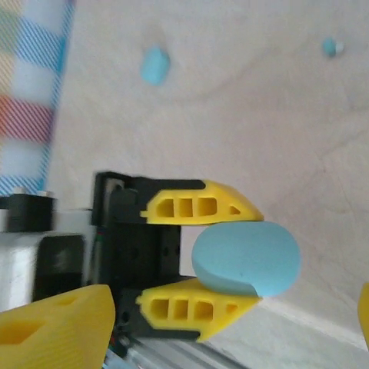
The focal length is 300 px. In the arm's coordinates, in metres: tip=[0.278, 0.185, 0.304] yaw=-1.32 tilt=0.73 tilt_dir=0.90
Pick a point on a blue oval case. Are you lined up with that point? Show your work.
Blue oval case: pixel (244, 259)
Going straight down, the gripper lands at: (301, 265)
Offset right in the image ≈ -0.027 m
Offset up in the image ≈ 0.004 m
Image right, in the arm's axes = (cos(yaw), sin(yaw)) = (cos(-1.32), sin(-1.32)) = (0.248, -0.969)
Image up, in the arm's axes = (-sin(yaw), cos(yaw)) = (0.969, 0.248)
Move = offset right · image right + offset up · image up = -0.027 · (0.248, -0.969) + 0.004 · (0.969, 0.248) = (-0.003, 0.027) m
Goal = tip + move = (0.278, 0.185) + (-0.003, 0.027) = (0.275, 0.212) m
Length of the move = √((-0.003)² + 0.027²) = 0.027 m
Lined up (within 0.02 m)? 0.027 ≥ 0.02, so no
